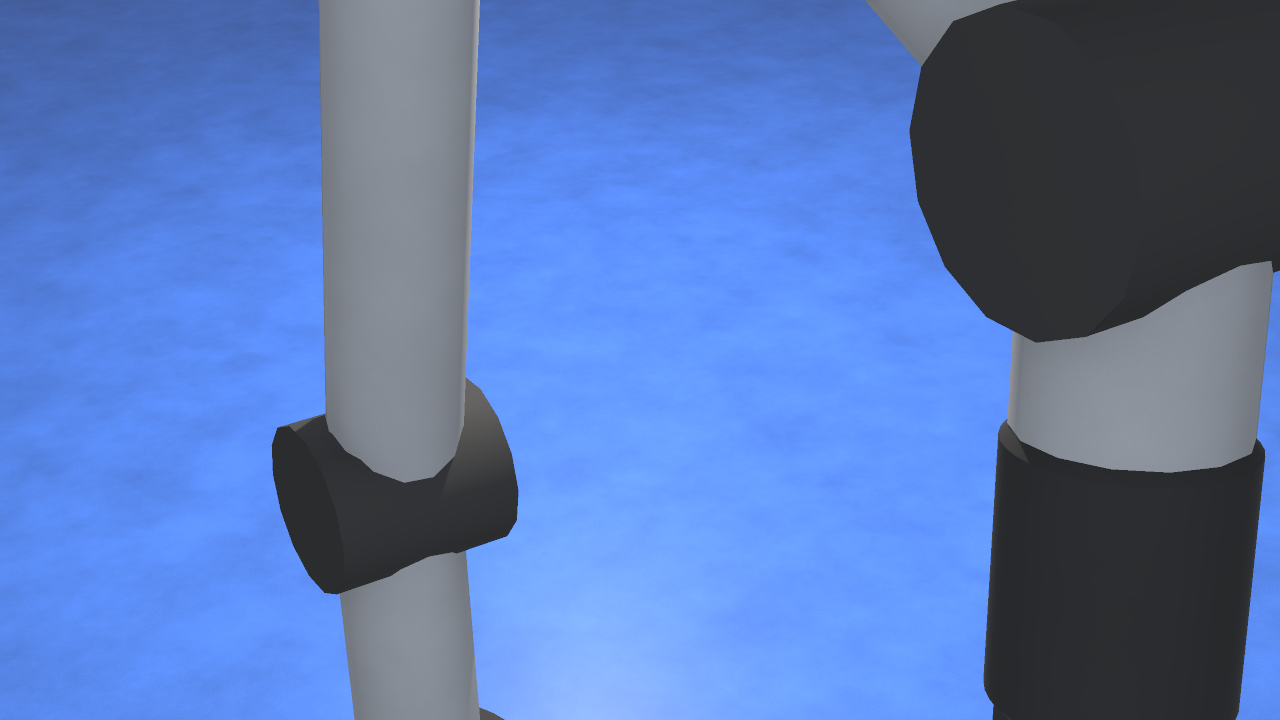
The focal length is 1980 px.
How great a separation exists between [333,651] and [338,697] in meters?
0.04

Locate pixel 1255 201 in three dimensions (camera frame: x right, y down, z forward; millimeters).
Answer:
(130, -33, 418)

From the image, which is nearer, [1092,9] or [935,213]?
[1092,9]

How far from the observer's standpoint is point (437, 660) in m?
0.87

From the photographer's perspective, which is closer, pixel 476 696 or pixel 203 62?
pixel 476 696

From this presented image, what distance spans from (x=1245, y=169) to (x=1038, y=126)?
4.4cm

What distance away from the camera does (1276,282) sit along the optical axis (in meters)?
1.44

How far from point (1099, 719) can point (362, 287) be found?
1.257 ft

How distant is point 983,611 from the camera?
1075 millimetres

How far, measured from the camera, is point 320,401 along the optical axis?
1.32 metres

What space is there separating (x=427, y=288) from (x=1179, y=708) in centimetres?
38.2

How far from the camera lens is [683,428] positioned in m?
1.27

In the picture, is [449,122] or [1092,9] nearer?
[1092,9]

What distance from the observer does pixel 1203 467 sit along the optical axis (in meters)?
0.45

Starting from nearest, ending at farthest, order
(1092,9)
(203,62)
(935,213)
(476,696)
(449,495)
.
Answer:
(1092,9) → (935,213) → (449,495) → (476,696) → (203,62)

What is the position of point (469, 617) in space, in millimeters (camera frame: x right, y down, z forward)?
(-76, 114, 879)

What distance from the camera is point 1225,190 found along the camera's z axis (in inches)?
16.21

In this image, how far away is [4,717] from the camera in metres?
1.02

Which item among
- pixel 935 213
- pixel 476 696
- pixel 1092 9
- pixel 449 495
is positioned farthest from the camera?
pixel 476 696

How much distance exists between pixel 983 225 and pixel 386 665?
486mm

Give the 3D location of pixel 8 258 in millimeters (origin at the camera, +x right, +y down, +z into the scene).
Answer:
(-495, -80, 1552)

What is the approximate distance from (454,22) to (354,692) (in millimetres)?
334

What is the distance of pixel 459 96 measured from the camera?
72.1 cm
